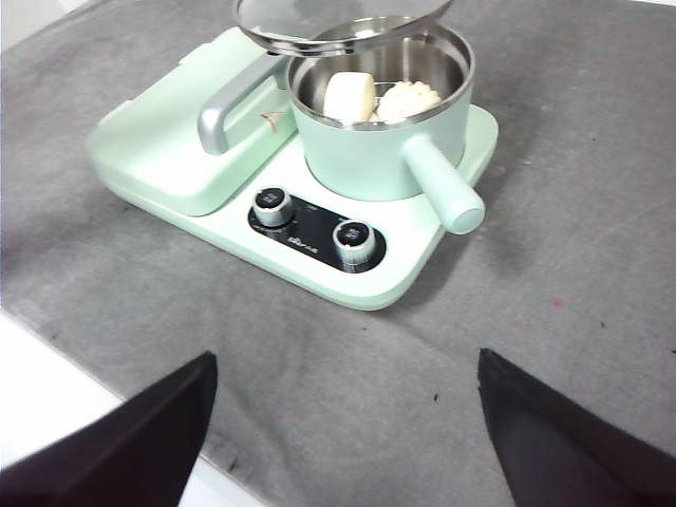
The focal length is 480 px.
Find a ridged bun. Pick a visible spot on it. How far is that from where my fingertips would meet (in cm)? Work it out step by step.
Where the fingertips would meet: at (350, 366), depth ≈ 12.3 cm
Ridged bun: at (410, 102), depth ≈ 40.8 cm
Forward = object depth - fingertip depth = 40.8 - 12.3 = 28.5 cm
Right of the fingertips ≈ 5.4 cm
Down from the fingertips ≈ -15.7 cm
Distance = sqrt(forward^2 + right^2 + down^2) = sqrt(28.5^2 + 5.4^2 + (-15.7)^2) = 33.0 cm
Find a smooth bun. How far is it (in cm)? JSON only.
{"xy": [350, 95], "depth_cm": 41.3}
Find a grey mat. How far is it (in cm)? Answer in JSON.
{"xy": [590, 212], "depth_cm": 45.3}
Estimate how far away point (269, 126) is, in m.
0.459
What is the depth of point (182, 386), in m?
0.101
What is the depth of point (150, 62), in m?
0.719
